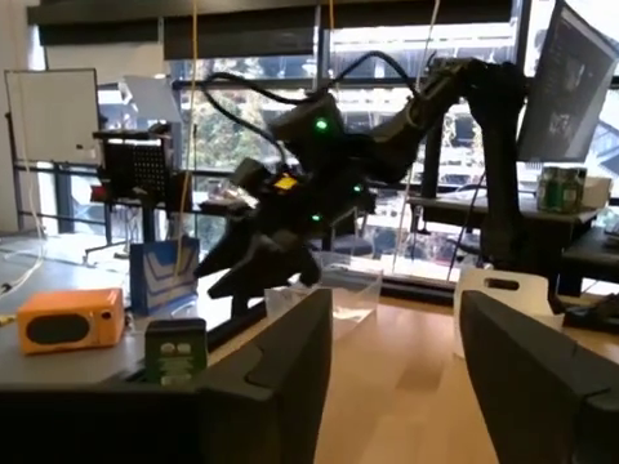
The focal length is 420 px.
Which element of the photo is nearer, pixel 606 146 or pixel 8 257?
pixel 606 146

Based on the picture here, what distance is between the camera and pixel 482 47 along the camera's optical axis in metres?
2.959

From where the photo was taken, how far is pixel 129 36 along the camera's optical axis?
4110 mm

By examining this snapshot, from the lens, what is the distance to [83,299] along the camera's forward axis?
2.528 meters

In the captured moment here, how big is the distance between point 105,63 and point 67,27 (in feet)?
1.872

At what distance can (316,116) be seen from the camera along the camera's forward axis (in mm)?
436

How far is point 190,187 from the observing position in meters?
2.511

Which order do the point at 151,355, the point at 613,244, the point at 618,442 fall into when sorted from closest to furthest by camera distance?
the point at 618,442, the point at 151,355, the point at 613,244

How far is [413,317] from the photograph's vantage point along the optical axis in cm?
68.4

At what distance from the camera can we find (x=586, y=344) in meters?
0.584

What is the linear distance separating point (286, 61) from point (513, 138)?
3232 mm

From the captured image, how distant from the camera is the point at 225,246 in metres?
0.482

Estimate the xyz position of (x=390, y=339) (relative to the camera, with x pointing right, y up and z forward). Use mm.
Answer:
(120, -159, 606)

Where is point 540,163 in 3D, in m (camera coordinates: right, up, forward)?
(0.646, 0.193, 1.108)

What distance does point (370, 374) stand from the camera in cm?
50.7

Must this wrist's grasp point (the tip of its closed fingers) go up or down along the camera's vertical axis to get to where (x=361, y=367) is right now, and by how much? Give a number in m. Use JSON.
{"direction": "down", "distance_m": 0.153}

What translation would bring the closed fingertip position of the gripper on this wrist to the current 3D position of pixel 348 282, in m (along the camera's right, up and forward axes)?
(0.053, -0.073, 0.649)

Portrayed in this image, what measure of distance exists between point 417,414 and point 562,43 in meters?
0.994

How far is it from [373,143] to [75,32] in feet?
16.146

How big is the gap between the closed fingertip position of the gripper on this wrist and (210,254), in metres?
0.396

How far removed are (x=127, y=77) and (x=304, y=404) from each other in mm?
4226

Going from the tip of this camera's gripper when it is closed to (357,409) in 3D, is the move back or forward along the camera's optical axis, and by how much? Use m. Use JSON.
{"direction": "forward", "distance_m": 0.331}

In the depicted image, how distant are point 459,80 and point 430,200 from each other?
72.0 cm

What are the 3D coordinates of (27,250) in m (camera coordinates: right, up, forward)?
(-2.807, -0.190, 4.415)

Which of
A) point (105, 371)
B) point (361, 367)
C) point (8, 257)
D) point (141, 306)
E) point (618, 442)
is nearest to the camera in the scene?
point (618, 442)

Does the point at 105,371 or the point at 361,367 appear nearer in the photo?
the point at 361,367
